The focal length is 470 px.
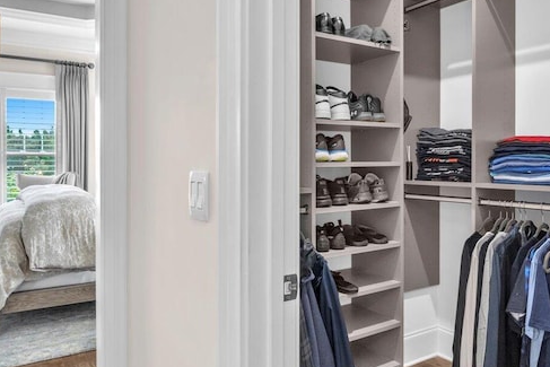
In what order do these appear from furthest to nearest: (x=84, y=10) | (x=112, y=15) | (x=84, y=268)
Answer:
(x=84, y=10) > (x=84, y=268) > (x=112, y=15)

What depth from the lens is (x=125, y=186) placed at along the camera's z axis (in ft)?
4.89

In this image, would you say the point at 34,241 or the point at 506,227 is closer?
the point at 506,227

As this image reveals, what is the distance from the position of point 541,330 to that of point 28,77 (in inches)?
240

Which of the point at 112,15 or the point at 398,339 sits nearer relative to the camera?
the point at 112,15

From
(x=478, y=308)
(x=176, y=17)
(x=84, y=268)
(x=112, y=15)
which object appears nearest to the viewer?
(x=176, y=17)

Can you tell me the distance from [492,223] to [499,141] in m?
0.40

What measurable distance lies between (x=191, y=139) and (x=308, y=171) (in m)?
1.00

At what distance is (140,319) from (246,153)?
81cm

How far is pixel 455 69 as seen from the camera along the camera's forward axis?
270cm

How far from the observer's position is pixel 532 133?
2319 millimetres

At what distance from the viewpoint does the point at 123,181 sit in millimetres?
1488

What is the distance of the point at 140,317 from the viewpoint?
1.43 meters

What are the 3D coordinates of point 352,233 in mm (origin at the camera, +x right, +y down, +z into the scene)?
(381, 242, 2314)

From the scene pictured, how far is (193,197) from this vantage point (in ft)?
3.40

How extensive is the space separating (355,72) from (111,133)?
4.86 feet

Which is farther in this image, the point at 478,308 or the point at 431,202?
the point at 431,202

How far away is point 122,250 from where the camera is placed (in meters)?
1.50

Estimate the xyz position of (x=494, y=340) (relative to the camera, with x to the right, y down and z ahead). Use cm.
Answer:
(88, 63, 190)

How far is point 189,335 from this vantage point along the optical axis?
1110 millimetres

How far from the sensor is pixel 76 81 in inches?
242

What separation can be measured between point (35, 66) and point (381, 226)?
5.25 m

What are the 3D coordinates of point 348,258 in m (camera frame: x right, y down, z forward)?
(0.40, 0.40, 2.58)
